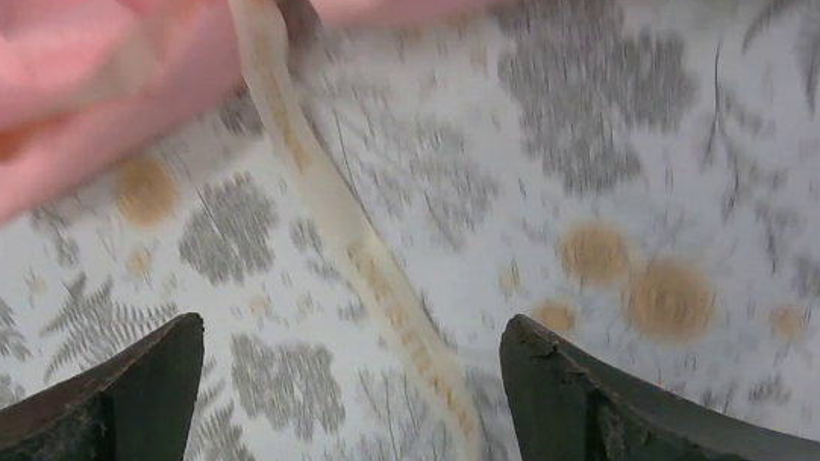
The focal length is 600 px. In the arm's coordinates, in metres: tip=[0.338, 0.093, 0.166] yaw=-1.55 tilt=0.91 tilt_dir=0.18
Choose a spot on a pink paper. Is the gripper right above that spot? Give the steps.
Pink paper: at (90, 37)
Where the gripper would land: (417, 294)
Gap right in the image ~ -0.154 m
Gap up in the image ~ 0.130 m
Image right, in the arm's axes = (cos(yaw), sin(yaw)) = (cos(-1.55), sin(-1.55)) = (0.021, -1.000)
Image up, in the arm's axes = (-sin(yaw), cos(yaw)) = (1.000, 0.021)
Move = gap right * image right + gap up * image up = -0.154 * (0.021, -1.000) + 0.130 * (1.000, 0.021) = (0.127, 0.157) m
Goal = tip + move = (0.338, 0.093) + (0.127, 0.157) = (0.465, 0.250) m
Length of the move = sqrt(0.127**2 + 0.157**2) = 0.202 m
Lined up (within 0.02 m)? 0.202 >= 0.02, so no
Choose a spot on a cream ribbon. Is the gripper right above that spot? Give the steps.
Cream ribbon: at (349, 235)
Where the gripper would land: (417, 294)
Gap right in the image ~ -0.036 m
Gap up in the image ~ 0.032 m
Image right, in the arm's axes = (cos(yaw), sin(yaw)) = (cos(-1.55), sin(-1.55)) = (0.021, -1.000)
Image up, in the arm's axes = (-sin(yaw), cos(yaw)) = (1.000, 0.021)
Move = gap right * image right + gap up * image up = -0.036 * (0.021, -1.000) + 0.032 * (1.000, 0.021) = (0.031, 0.037) m
Goal = tip + move = (0.338, 0.093) + (0.031, 0.037) = (0.369, 0.130) m
Length of the move = sqrt(0.031**2 + 0.037**2) = 0.048 m
Lined up (within 0.02 m)? 0.048 >= 0.02, so no
